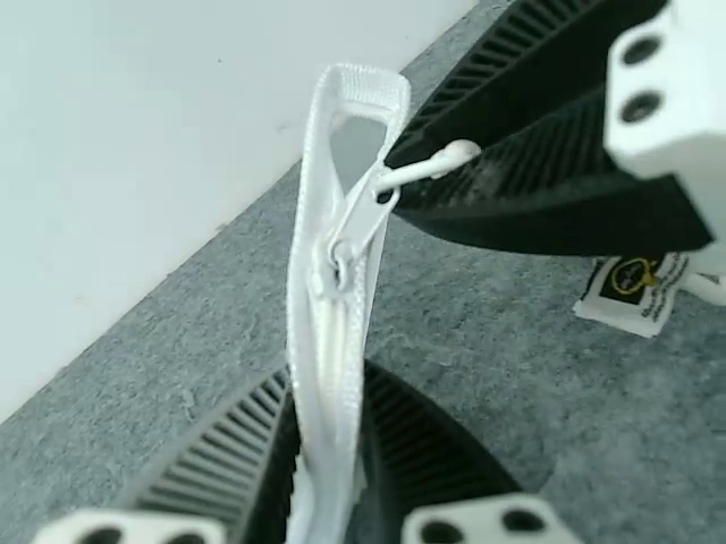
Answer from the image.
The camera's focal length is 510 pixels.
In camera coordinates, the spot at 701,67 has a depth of sixty-six millimetres.
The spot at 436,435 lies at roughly one hundred one millimetres from the camera.
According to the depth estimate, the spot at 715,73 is sixty-four millimetres from the camera.
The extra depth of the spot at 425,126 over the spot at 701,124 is sixty-eight millimetres.
